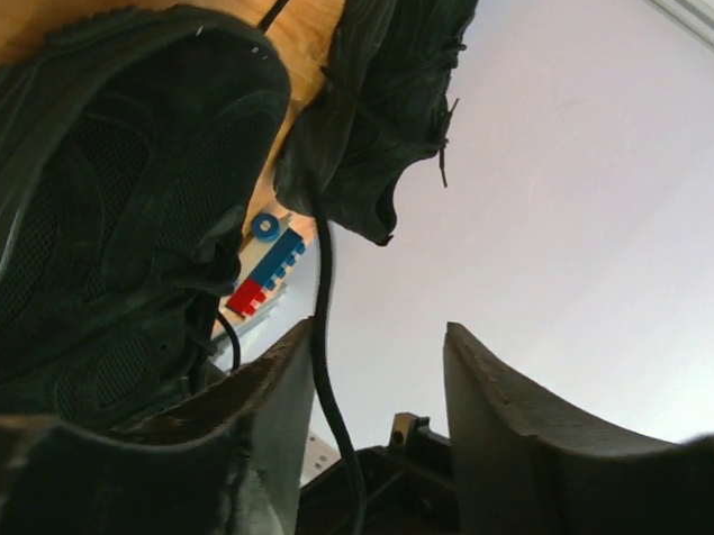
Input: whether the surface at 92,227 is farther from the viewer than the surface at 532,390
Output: Yes.
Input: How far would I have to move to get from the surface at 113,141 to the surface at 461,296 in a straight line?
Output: 28.9 in.
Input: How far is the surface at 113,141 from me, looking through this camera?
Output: 6.3 in.
